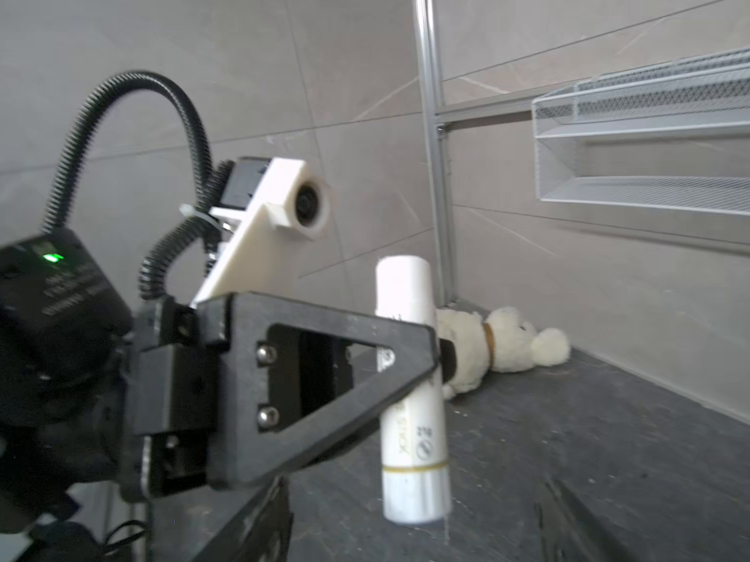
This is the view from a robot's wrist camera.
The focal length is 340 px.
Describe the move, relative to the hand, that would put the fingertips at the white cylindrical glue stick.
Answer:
0.2 centimetres to the right / 2.0 centimetres down / 1.1 centimetres forward
